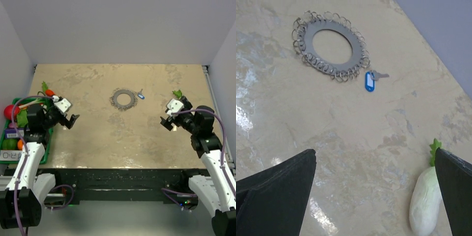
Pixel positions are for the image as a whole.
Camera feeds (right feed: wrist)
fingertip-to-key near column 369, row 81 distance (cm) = 32
